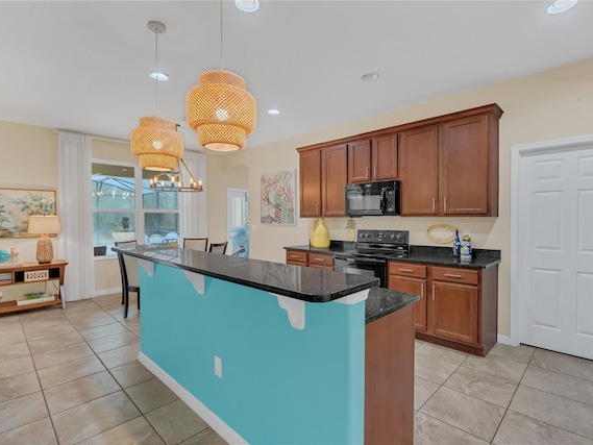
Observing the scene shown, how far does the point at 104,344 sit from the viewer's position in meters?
3.38

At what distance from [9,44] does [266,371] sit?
326cm

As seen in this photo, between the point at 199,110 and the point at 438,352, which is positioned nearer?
the point at 199,110

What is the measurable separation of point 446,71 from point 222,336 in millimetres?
3036

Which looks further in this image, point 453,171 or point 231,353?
point 453,171

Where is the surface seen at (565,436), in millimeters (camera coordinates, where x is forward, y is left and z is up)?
(1824, -1647, -1307)

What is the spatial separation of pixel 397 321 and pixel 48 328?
4.30 meters

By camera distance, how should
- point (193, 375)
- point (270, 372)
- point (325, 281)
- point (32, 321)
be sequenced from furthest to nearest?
point (32, 321) → point (193, 375) → point (270, 372) → point (325, 281)

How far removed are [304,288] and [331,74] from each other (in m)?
2.52

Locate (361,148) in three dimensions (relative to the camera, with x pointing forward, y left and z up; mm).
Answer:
(4011, -850, 963)

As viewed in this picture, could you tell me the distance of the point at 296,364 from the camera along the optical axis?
57.2 inches

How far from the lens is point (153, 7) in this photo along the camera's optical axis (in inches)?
83.8

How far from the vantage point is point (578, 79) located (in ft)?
8.85

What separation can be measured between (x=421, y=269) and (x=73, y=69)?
3.91 m

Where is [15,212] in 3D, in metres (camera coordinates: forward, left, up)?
(4.72, 4.08, 0.15)

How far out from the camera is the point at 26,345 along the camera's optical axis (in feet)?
11.2

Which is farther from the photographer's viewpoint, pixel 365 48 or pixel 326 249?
pixel 326 249

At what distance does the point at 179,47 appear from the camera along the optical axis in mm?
2593

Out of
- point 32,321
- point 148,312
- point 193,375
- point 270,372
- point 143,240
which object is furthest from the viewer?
point 143,240

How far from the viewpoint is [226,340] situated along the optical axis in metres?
1.88

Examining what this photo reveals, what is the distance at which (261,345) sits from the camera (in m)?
1.65

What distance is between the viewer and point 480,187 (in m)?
3.02

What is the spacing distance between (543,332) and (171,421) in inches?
135
